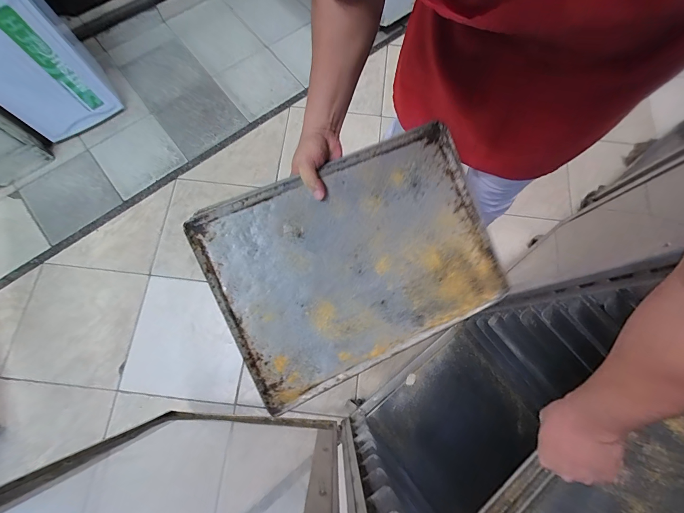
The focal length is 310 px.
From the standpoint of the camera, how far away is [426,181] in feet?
1.78

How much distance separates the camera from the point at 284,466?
1.00m

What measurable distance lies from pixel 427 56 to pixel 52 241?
1448 millimetres

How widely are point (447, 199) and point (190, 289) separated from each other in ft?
3.29

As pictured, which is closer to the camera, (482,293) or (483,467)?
(482,293)

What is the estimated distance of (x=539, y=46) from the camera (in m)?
0.42

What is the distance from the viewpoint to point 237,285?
18.82 inches

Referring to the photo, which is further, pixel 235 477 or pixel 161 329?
pixel 161 329

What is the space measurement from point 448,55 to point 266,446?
111.6 cm

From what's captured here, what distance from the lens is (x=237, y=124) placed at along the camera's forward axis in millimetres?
1345

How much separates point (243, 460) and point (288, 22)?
191.1cm

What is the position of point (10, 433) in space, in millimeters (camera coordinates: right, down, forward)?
(-1127, 601, 1060)

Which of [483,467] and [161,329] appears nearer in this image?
[483,467]

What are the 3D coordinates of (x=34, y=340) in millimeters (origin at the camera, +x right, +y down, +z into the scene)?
(-1044, 285, 1059)

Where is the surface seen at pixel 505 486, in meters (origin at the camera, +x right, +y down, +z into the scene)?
(0.231, 0.323, 0.440)

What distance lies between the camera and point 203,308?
46.02 inches

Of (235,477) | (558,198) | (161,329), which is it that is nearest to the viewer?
(235,477)

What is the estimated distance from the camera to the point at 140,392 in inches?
41.79

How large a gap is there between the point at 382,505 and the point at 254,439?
0.68 m

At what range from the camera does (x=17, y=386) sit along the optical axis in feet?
3.56

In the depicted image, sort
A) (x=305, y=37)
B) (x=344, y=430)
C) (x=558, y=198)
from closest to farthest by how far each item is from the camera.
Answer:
(x=344, y=430)
(x=558, y=198)
(x=305, y=37)

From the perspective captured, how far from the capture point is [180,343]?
1114 mm

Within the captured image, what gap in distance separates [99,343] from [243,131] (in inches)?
38.47
